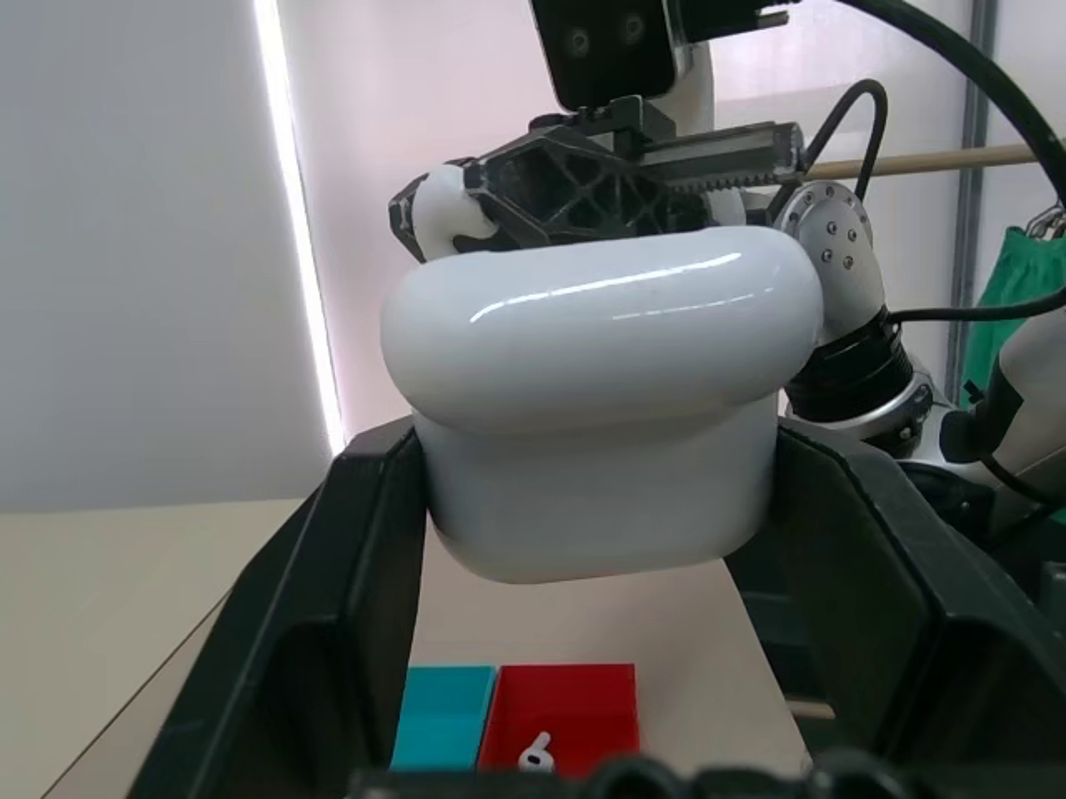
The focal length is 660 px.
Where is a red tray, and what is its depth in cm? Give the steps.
Location: (545, 706)
Endpoints: (488, 720), (637, 720)
Size in pixels = 637 − 488 = 149 px
Actual size ≈ 7.5 cm
Depth = focal length × actual size ÷ size in pixels = 660 × 7.5 ÷ 149 = 33.2 cm
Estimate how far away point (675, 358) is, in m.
0.074
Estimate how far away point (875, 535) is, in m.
0.067
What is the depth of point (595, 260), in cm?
7.8
